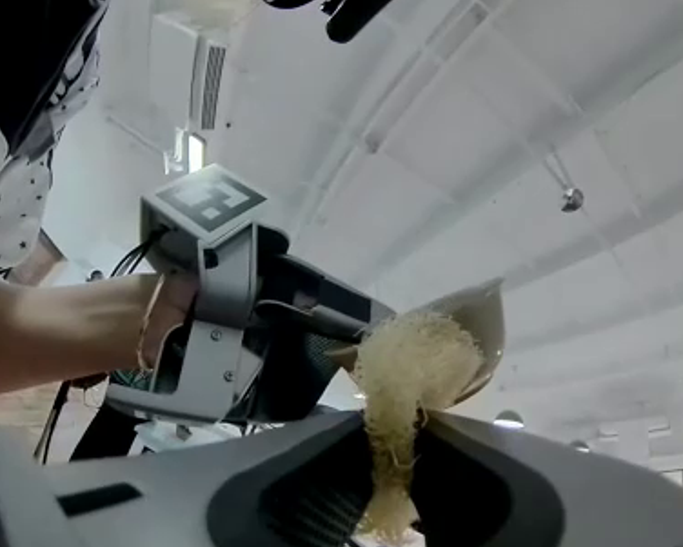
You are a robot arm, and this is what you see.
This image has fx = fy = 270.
The camera sees the surface at x=603, y=271 at a depth of 2.62 m.
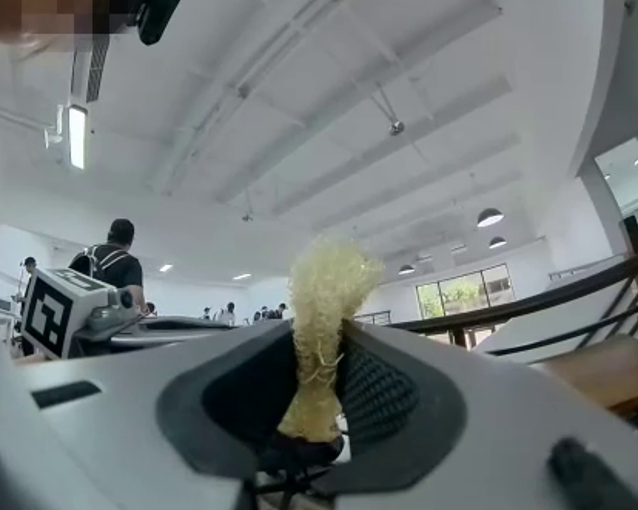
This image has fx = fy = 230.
The camera sees the surface at x=416, y=80 at a depth of 2.50 m.
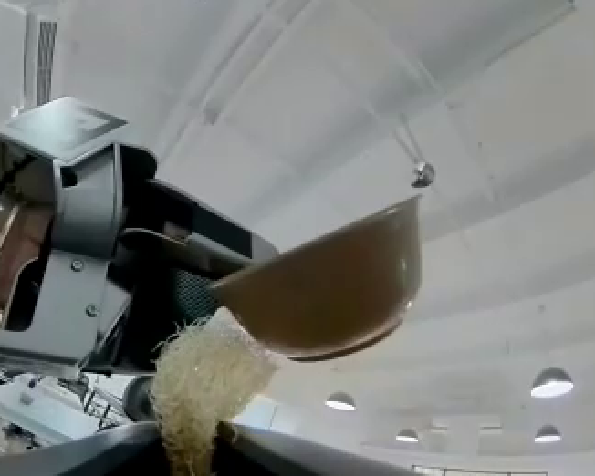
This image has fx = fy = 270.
The camera sees the surface at x=418, y=165 at a depth of 2.99 m.
